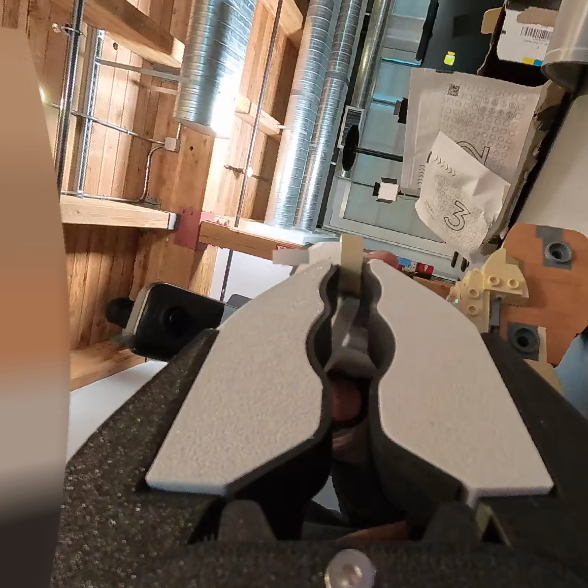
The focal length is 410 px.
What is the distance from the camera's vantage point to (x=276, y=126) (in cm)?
500.6

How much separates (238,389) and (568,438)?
2.40 inches

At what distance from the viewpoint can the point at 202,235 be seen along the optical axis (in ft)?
12.036

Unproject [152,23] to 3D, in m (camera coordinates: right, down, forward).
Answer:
(-0.917, -1.807, 2.889)

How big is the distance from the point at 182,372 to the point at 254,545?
4.1cm

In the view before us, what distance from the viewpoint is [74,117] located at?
9.850 feet

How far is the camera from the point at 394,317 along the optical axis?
97 mm

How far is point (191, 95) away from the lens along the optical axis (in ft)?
9.365

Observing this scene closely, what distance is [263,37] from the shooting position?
14.524 feet

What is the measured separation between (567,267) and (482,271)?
4.2 cm

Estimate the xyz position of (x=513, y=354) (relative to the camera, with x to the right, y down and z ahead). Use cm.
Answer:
(4.8, 1.3, 8.4)

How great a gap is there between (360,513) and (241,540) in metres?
0.223

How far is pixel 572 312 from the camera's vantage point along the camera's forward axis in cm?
16.2

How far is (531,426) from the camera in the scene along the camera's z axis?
0.068m

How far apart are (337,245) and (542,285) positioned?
96mm

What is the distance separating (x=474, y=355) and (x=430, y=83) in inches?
16.24

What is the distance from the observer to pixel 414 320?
0.313 feet

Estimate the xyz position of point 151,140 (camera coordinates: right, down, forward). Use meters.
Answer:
(-1.164, -1.296, 3.654)
